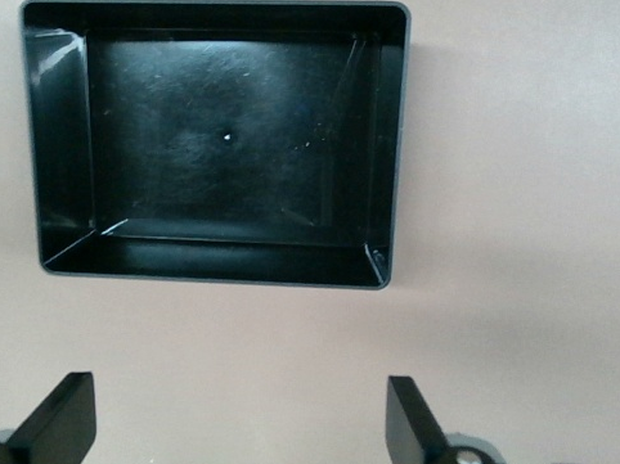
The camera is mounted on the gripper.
farther item, pixel (179, 285) vs pixel (30, 14): pixel (179, 285)
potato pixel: no potato in this image
pixel (124, 318) depth (from camera): 22.2 in
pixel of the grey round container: no grey round container visible
the box at (218, 142) distance to camera: 20.2 in
